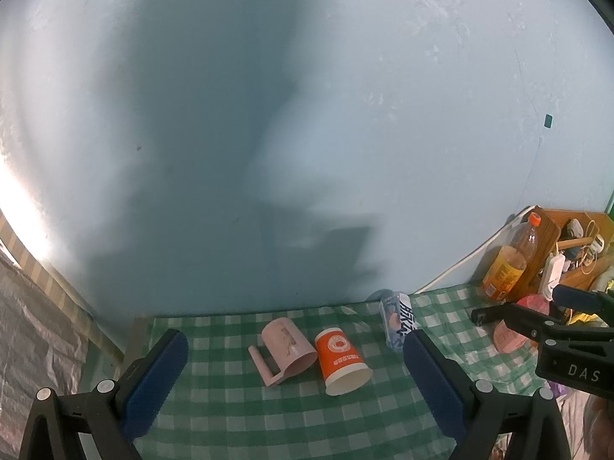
> Could you tell me the width of the orange paper cup at (341, 361)? Give it in centimeters.
The orange paper cup at (341, 361): about 7.2 cm.
